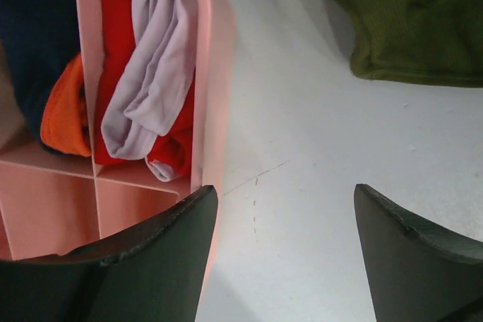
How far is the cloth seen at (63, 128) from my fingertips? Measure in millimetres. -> 111 millimetres
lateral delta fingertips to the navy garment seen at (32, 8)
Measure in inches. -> Left by 4.7 inches
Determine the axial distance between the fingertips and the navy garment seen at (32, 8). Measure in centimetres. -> 6.3 centimetres
